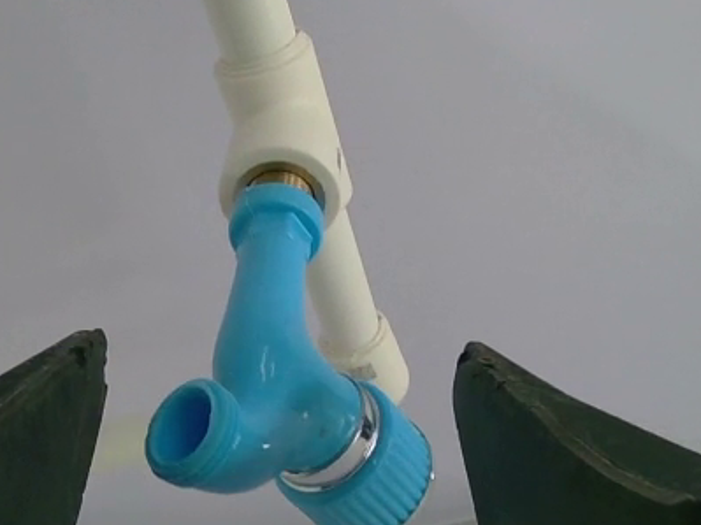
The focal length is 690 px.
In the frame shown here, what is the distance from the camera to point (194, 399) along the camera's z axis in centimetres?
13.6

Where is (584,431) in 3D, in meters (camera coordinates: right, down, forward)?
(0.031, 0.023, 0.094)

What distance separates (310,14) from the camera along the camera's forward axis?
49.1 cm

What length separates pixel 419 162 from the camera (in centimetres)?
52.3

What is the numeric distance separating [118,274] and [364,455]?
432 mm

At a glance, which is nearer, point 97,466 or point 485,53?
point 485,53

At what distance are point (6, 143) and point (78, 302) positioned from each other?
0.140 metres

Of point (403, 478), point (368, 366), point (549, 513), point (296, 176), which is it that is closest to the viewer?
point (549, 513)

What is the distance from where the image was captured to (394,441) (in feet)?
0.551

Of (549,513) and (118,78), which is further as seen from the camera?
(118,78)

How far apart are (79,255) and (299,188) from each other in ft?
1.313

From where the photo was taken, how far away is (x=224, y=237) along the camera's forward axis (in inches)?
21.32

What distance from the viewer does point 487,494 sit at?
0.123 m

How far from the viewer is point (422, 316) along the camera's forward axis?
0.561m

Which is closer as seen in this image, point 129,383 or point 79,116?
point 79,116

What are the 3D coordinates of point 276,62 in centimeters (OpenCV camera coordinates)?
(-2.2, -6.0, 20.5)

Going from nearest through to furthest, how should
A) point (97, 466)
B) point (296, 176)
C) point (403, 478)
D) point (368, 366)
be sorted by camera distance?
point (403, 478), point (296, 176), point (368, 366), point (97, 466)

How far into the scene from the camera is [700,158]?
523mm

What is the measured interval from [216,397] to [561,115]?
1.440 feet

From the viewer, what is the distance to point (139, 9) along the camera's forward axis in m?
0.488

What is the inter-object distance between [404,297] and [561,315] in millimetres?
124

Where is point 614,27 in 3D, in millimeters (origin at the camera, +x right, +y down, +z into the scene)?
(182, -163, 494)

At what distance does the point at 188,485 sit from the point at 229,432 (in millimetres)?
13
